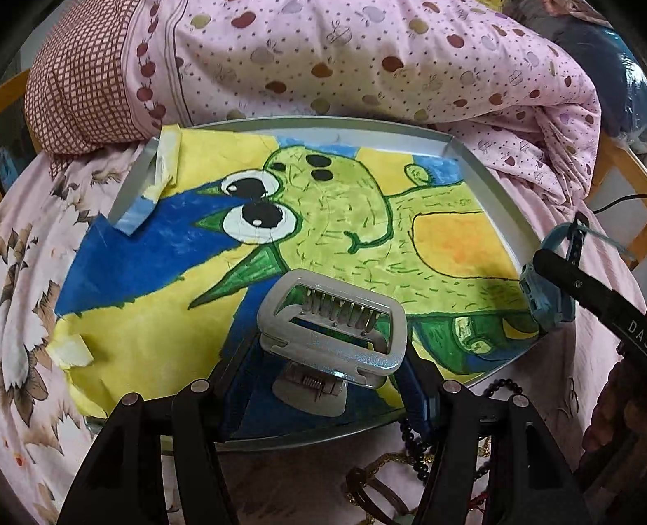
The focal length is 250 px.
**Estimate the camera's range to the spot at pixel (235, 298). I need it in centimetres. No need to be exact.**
14 cm

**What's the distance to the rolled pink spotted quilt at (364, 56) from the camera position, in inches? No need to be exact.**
6 in

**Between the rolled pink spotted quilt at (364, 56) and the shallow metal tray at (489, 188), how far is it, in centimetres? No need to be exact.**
19 cm

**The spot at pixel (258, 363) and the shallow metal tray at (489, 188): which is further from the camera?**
the shallow metal tray at (489, 188)

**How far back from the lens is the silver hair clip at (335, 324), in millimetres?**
120 mm

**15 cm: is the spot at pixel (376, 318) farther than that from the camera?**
no

